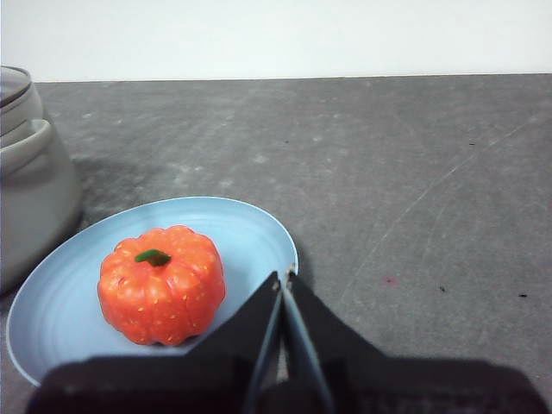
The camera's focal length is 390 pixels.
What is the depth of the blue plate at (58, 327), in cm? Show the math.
Real span ≈ 19.9 cm
Edge pixels: (10, 312), (296, 251)
Span in pixels = √((296 - 10)² + (312 - 251)²) = 292 px
Distance from the camera = focal length × real span / span in pixels = 390 × 19.9 / 292 = 26.6 cm
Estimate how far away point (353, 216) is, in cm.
36.2
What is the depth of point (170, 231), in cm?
27.1
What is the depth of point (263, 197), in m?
0.404
